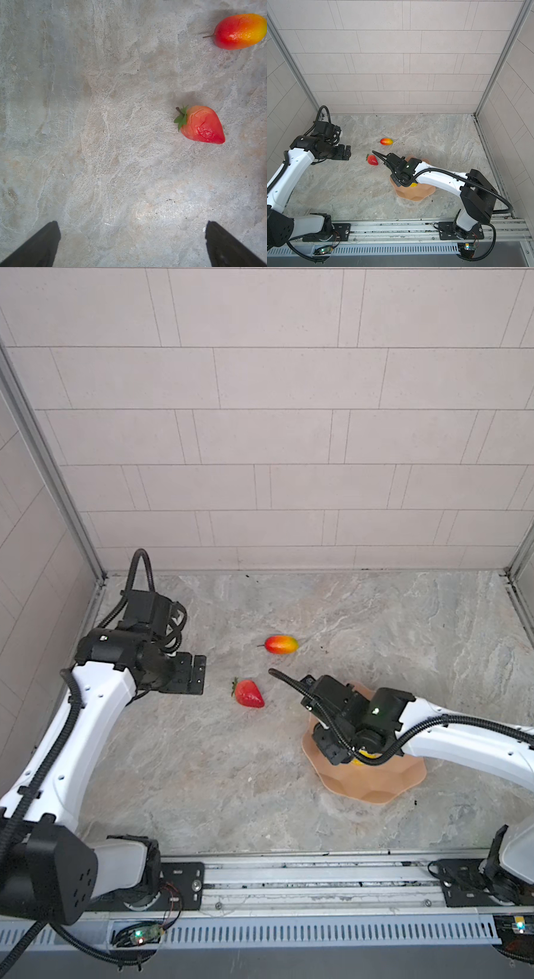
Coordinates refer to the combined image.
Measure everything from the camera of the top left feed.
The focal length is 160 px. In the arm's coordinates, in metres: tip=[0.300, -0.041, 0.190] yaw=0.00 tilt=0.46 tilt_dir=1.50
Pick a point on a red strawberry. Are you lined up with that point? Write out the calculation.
Red strawberry: pixel (202, 124)
Spot straight below the gripper: (130, 165)
Error right in the image ~ 0.104 m
Error up in the image ~ 0.064 m
Image right, in the arm's axes = (cos(yaw), sin(yaw)) = (cos(0.00), sin(0.00)) = (1.000, 0.000)
Image up, in the arm's axes = (-sin(yaw), cos(yaw)) = (0.000, 1.000)
Move = error right * image right + error up * image up = 0.104 * (1.000, 0.000) + 0.064 * (0.000, 1.000) = (0.104, 0.064) m
Target = tip + move = (0.300, -0.041) + (0.104, 0.064) = (0.404, 0.023) m
Distance to move = sqrt(0.104**2 + 0.064**2) = 0.122 m
Lined up (within 0.02 m)? 0.122 >= 0.02, so no
